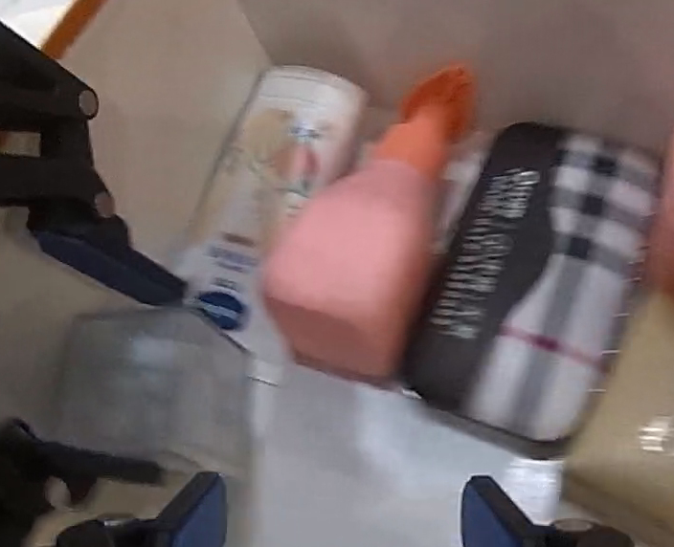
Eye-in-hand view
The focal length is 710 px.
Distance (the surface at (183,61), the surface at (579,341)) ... 16 cm
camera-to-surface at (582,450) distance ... 17 cm
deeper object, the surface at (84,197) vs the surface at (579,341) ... the surface at (579,341)
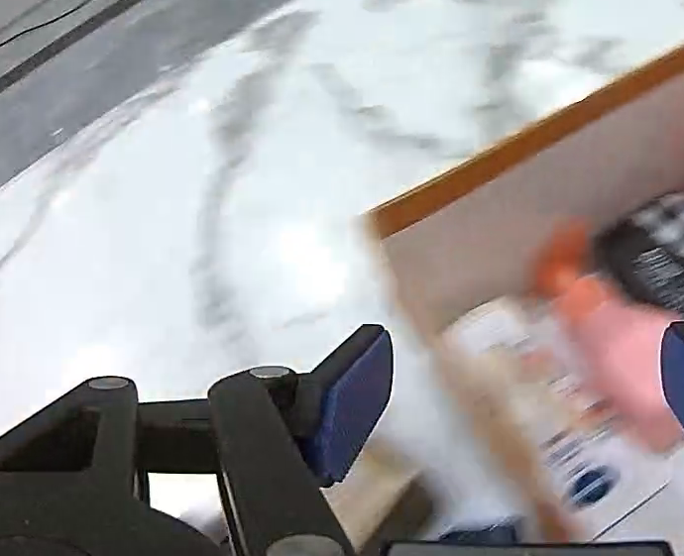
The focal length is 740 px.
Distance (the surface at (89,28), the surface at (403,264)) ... 134 cm
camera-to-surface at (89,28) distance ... 140 cm
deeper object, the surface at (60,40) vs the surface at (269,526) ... the surface at (60,40)
